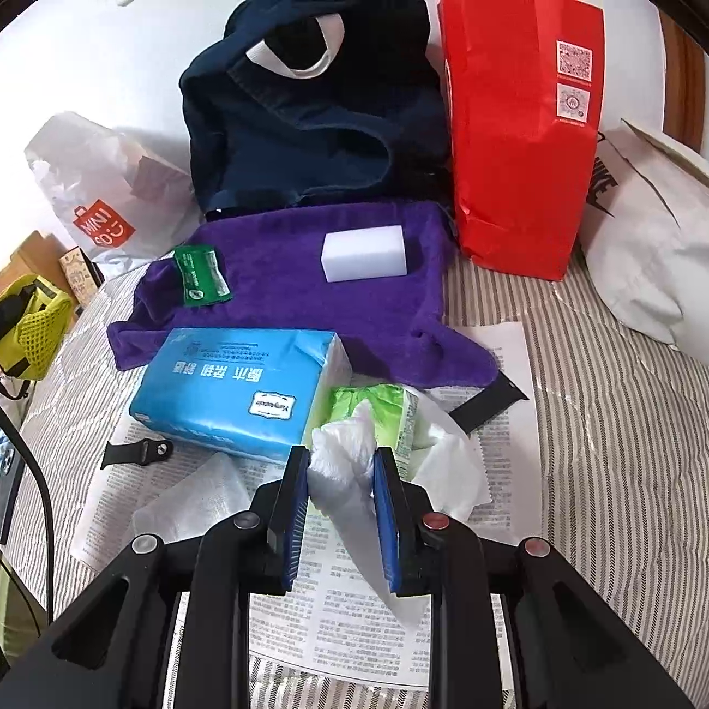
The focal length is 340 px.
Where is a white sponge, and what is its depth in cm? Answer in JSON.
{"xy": [365, 253], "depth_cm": 30.2}
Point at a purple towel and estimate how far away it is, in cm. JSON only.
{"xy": [291, 288], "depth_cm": 33.9}
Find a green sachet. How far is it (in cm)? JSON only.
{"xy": [201, 275], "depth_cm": 37.0}
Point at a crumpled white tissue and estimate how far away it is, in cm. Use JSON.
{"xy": [343, 452], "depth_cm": 12.0}
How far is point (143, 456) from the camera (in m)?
0.262
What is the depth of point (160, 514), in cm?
22.5
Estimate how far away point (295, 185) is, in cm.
39.3
